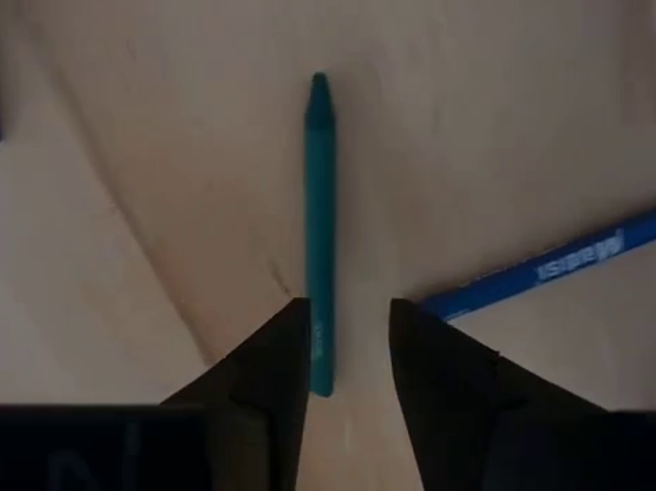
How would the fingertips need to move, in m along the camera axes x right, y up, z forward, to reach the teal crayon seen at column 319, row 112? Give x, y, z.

(-0.010, 0.051, -0.001)

